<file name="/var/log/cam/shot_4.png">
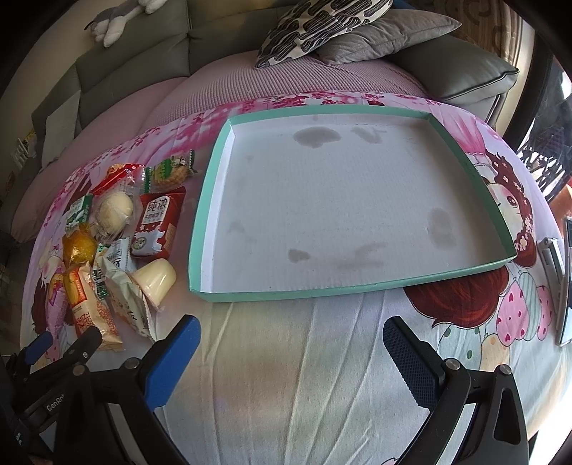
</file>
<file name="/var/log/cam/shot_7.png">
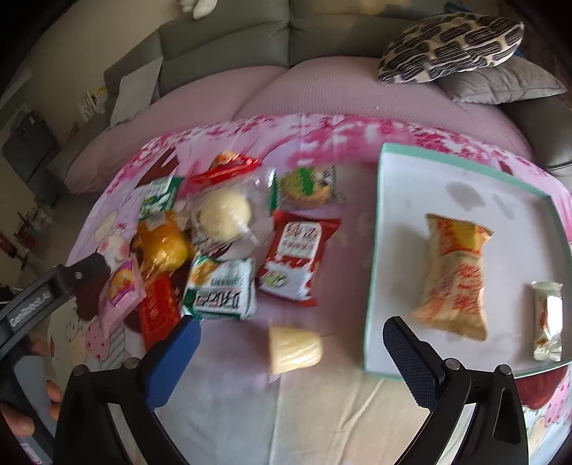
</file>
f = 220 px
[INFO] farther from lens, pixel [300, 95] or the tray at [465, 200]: Pixel [300, 95].
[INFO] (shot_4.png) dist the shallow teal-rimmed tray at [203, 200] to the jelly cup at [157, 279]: 0.081 m.
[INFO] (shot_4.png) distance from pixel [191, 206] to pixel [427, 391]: 0.248 m.
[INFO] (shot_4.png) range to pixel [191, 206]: 0.219 m.
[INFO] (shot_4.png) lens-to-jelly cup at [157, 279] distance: 0.159 m.
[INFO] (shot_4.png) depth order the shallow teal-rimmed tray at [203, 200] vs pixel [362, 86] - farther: Pixel [362, 86].
